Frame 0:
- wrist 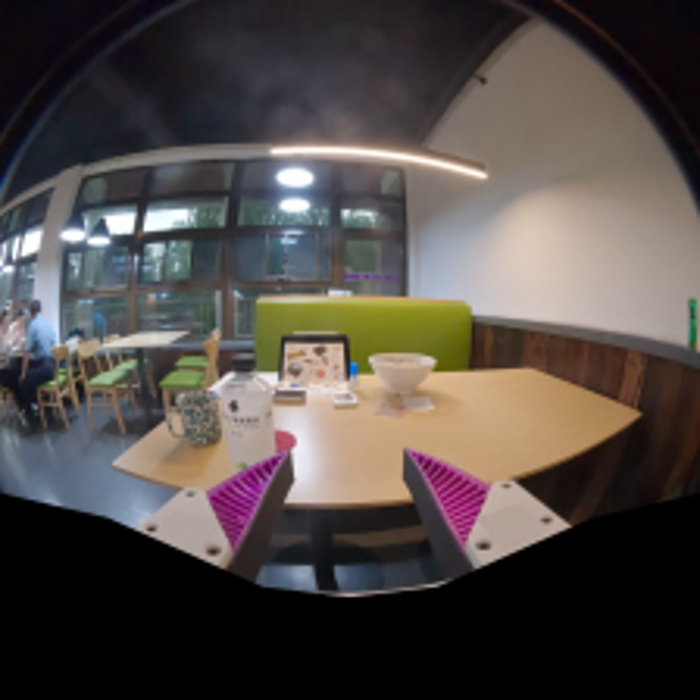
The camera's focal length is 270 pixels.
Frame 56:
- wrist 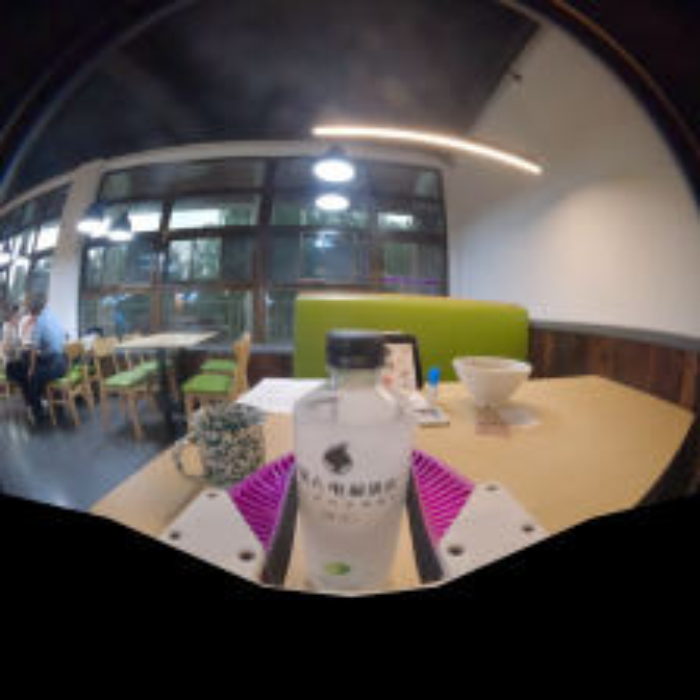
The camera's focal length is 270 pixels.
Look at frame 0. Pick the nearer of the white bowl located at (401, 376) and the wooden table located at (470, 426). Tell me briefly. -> The wooden table.
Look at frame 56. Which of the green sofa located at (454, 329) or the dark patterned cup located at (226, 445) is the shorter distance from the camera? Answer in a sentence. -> The dark patterned cup is closest.
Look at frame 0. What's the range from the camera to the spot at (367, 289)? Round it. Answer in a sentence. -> That's 3.7 m.
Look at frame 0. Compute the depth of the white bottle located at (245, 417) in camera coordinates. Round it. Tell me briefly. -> Looks like 0.3 m.
